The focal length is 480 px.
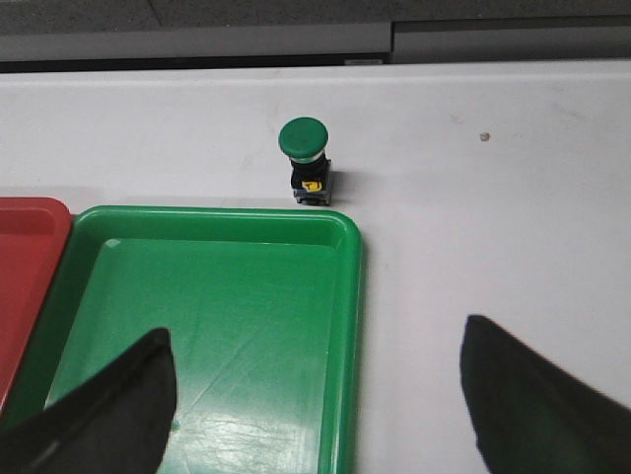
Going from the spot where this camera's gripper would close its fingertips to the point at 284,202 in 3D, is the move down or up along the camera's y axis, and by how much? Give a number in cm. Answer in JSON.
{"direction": "up", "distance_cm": 5.2}

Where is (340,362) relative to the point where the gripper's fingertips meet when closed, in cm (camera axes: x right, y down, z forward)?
(1.6, 6.0, 21.1)

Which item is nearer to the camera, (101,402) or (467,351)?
(101,402)

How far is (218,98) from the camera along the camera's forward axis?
50.6 centimetres

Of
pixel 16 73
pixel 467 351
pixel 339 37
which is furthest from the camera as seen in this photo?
pixel 16 73

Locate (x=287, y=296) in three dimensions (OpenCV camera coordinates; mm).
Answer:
(-20, 57, 387)

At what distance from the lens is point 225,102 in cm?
50.3

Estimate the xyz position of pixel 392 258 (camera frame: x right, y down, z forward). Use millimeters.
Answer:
(65, 26, 394)

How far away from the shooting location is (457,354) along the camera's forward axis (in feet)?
1.154

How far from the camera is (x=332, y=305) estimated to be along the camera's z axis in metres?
0.377

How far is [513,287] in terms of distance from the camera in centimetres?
37.1

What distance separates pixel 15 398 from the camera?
1.134ft

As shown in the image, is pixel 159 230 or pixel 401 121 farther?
pixel 401 121

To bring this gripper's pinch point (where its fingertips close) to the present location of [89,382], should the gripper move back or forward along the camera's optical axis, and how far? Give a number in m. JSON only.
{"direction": "back", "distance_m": 0.028}

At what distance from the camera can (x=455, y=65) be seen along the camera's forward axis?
1.595ft

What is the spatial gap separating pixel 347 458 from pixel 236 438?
0.083 meters

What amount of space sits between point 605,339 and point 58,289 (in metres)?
0.412

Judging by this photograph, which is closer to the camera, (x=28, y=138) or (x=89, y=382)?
(x=89, y=382)

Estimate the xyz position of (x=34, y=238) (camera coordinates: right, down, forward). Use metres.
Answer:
(-0.252, 0.012, 0.443)

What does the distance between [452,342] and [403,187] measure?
139 mm

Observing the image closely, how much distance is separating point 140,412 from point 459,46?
1.569ft

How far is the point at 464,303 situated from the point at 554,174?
0.143 metres

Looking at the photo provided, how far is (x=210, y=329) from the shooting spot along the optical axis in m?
0.382

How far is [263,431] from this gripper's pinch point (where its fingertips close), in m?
0.252

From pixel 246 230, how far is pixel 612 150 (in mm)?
318

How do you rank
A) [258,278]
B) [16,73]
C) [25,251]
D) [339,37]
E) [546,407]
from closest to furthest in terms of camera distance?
1. [546,407]
2. [258,278]
3. [25,251]
4. [339,37]
5. [16,73]

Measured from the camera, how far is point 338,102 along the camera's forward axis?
48.4cm
